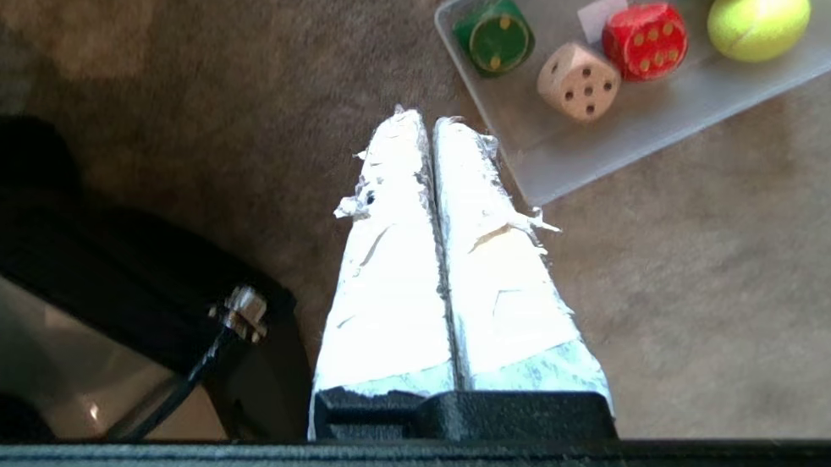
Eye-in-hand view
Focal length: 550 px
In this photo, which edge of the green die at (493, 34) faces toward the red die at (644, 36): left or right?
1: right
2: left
1: right
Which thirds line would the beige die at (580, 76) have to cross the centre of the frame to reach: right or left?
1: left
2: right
1: left
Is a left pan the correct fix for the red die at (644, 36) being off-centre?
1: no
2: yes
1: no
